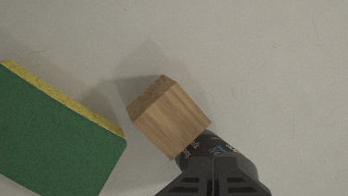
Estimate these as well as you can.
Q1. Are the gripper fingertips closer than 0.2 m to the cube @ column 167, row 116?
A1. Yes

